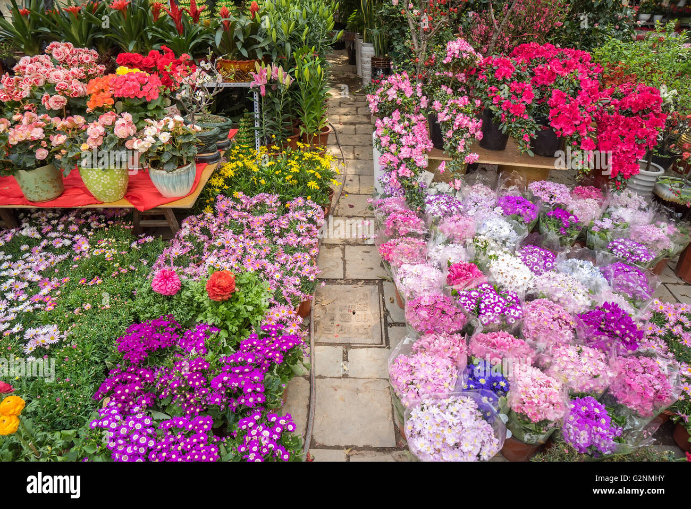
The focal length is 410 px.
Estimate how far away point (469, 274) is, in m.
2.576
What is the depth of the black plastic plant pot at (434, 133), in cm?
405.9
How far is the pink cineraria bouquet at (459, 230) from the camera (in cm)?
307.8
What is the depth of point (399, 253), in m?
2.986
